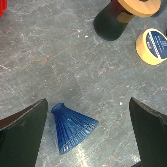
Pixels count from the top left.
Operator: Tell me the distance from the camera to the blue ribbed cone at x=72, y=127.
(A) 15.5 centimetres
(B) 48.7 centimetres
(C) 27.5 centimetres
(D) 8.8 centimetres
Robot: C
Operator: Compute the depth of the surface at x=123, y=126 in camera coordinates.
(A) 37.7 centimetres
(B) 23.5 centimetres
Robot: A
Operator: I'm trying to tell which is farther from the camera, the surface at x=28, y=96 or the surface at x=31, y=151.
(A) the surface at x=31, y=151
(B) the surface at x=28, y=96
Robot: B
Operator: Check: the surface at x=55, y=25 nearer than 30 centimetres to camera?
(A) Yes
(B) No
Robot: B
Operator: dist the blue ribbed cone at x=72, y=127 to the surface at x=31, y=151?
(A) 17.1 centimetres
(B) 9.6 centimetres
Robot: A
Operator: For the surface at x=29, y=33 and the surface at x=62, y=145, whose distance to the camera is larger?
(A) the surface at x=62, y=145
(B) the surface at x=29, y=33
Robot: B
